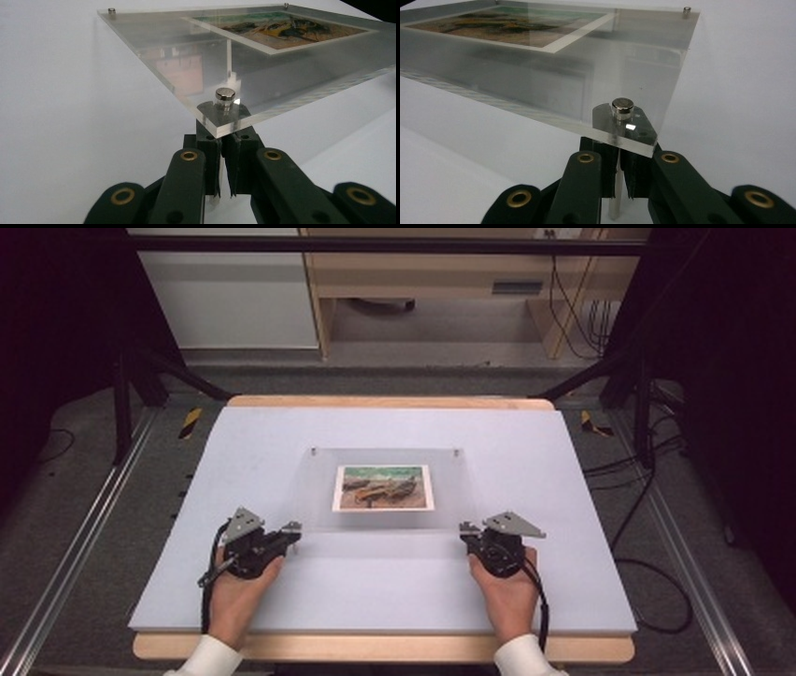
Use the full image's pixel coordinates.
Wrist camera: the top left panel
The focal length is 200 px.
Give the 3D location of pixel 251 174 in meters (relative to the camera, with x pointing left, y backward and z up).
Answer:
(-0.021, -0.078, -0.024)

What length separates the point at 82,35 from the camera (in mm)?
211

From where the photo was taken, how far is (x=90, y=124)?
14.1 centimetres

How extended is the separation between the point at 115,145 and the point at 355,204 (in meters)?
0.13

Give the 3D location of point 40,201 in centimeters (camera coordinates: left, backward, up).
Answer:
(8.3, -10.6, -4.7)

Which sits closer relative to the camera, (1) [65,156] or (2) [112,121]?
(1) [65,156]

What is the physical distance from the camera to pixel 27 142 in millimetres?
125

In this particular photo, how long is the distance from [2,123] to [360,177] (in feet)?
0.83

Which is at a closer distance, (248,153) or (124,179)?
(248,153)

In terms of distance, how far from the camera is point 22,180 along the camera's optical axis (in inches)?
4.35

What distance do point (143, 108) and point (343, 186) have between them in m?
0.13

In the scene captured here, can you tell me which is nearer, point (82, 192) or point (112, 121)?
point (82, 192)

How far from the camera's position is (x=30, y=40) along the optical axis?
191mm

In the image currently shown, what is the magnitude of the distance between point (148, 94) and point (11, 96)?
0.10 meters

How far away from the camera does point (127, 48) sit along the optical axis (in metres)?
0.21

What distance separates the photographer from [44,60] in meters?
0.18

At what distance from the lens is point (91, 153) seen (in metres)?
0.13
